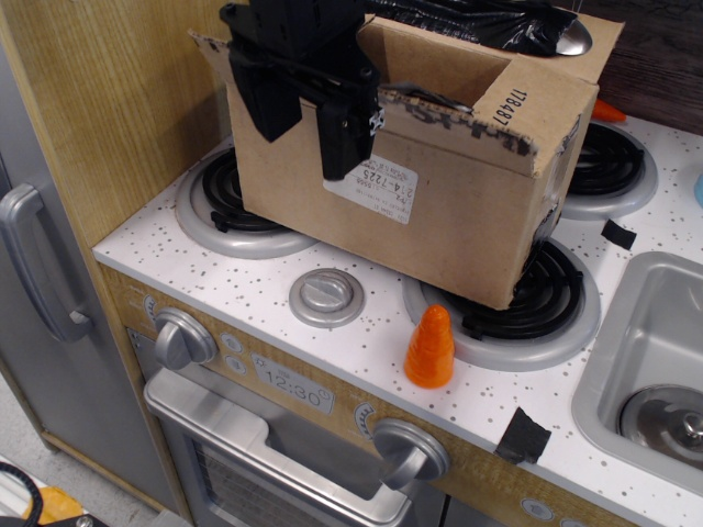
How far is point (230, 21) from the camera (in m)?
0.33
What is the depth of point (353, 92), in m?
0.30
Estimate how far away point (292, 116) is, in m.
0.38
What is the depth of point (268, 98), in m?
0.35
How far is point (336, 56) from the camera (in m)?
0.30
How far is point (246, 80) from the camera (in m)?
0.34
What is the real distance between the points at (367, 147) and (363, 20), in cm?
6.1
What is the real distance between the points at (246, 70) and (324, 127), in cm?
5.5
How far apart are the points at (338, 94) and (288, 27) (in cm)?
3.6
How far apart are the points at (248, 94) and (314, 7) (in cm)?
7.1
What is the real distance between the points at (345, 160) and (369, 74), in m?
0.05
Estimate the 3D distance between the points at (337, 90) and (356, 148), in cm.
4.3
